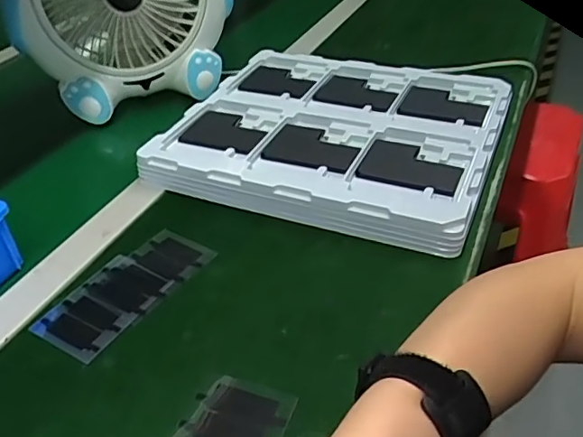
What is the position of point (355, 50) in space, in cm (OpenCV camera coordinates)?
(10.6, -28.0, 90.9)

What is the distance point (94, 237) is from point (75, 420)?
0.623ft

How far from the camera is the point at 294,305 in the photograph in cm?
41.3

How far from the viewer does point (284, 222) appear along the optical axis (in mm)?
504

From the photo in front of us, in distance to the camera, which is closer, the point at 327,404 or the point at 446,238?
the point at 327,404

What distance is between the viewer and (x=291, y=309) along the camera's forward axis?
0.410 m

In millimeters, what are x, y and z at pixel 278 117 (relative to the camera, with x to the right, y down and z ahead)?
(-15, -113, 615)

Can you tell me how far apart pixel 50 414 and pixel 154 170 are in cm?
26.3

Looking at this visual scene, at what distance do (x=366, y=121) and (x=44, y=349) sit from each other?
0.381 metres

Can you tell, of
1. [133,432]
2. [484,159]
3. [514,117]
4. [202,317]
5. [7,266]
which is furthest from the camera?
[514,117]

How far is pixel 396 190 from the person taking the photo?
0.490m

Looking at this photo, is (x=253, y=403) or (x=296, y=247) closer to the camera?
(x=253, y=403)

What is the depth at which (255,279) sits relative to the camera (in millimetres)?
439

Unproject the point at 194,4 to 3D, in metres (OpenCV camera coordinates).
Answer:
(-0.123, -0.271, 0.694)

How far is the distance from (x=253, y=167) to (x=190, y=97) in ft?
0.882

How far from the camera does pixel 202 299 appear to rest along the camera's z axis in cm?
42.7

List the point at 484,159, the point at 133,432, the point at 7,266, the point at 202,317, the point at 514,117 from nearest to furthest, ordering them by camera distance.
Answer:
the point at 133,432 < the point at 202,317 < the point at 7,266 < the point at 484,159 < the point at 514,117

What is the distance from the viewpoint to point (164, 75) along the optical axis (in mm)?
706

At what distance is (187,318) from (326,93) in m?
0.364

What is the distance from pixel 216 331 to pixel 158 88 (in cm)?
42.9

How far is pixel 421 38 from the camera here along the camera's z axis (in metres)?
0.939

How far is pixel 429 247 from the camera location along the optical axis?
45.3 centimetres

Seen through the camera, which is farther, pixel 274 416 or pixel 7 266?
pixel 7 266
